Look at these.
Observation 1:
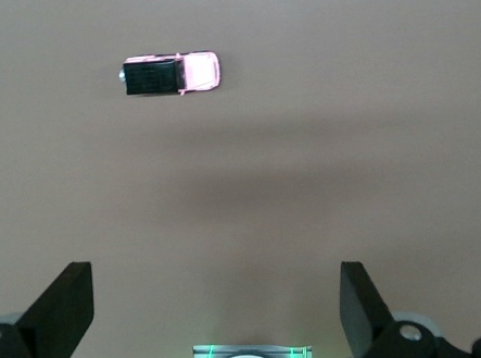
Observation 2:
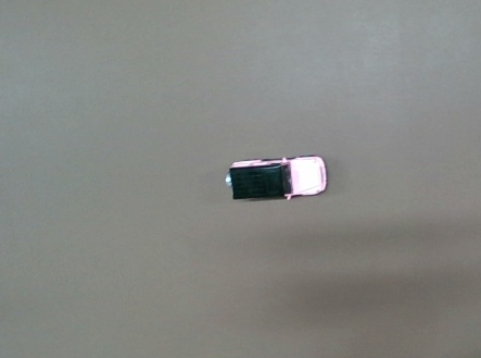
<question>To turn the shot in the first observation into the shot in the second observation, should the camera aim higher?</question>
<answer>yes</answer>
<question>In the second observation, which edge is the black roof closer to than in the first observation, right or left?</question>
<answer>right</answer>
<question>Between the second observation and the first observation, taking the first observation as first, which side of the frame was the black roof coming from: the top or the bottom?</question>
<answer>the top</answer>
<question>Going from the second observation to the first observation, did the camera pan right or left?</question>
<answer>right</answer>
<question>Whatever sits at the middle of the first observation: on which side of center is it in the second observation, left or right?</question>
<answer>right</answer>
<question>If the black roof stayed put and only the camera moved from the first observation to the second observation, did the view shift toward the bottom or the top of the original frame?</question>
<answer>the top</answer>
